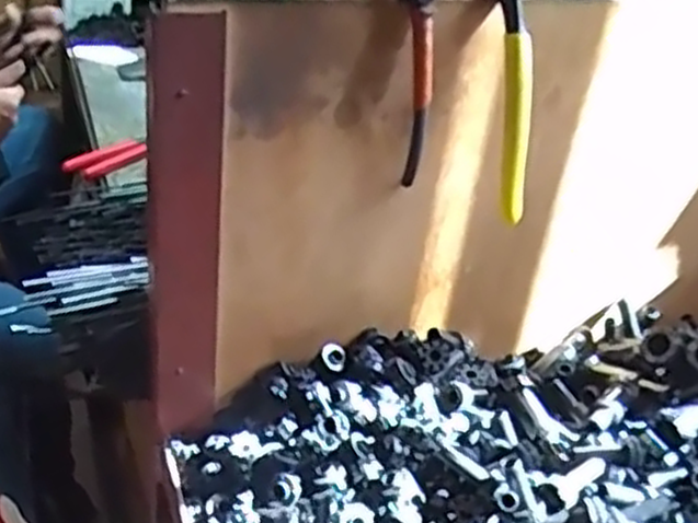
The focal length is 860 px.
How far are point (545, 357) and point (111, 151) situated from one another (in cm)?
56.0

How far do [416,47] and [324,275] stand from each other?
0.148 m

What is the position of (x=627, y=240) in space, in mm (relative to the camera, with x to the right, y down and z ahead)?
(190, -14, 621)

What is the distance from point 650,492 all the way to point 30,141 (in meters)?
1.234

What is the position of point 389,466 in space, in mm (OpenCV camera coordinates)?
(22, 118, 496)

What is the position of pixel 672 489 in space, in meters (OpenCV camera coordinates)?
(0.185, 0.132, 0.517)

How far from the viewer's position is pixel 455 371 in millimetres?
561

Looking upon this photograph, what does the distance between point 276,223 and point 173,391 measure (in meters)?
0.129

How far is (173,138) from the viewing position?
1.519 feet

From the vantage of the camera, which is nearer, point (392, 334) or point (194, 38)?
point (194, 38)

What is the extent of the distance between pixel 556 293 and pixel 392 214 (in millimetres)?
154

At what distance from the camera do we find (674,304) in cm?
66.7

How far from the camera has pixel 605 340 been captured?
643mm

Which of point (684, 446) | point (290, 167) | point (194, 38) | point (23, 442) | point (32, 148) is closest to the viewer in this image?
point (194, 38)

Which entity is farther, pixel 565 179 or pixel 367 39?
pixel 565 179

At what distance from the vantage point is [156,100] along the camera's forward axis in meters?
0.451

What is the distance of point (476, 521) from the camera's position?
0.485 m

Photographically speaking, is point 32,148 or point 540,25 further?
point 32,148

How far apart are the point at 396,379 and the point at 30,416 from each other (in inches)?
20.01

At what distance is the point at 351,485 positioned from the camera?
490 millimetres

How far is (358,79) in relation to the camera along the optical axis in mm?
480

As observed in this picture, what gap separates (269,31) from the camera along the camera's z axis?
1.469 feet

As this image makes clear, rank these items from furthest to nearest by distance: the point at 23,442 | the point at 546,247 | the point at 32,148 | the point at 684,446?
the point at 32,148, the point at 23,442, the point at 546,247, the point at 684,446
